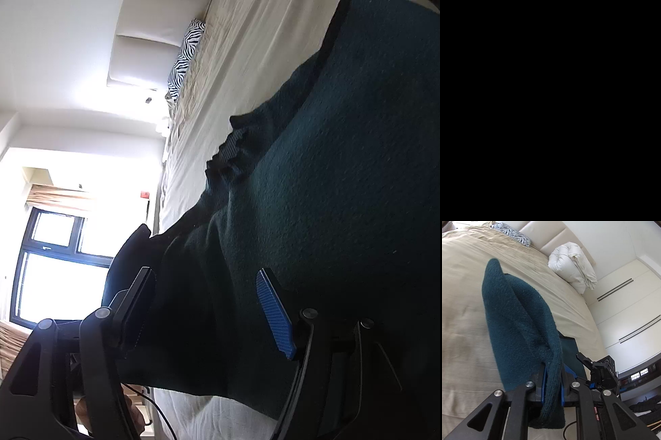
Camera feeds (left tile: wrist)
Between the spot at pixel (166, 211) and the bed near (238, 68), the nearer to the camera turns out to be the bed near (238, 68).
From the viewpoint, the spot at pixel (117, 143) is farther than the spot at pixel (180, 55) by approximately 0.9 meters.
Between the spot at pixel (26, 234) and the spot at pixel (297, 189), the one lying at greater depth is the spot at pixel (26, 234).
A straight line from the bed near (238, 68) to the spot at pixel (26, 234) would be 3.3 meters long.
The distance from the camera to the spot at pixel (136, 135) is 2.1 meters.
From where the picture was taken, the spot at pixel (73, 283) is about 2.1 meters away.
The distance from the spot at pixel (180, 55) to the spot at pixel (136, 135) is 1.2 meters.
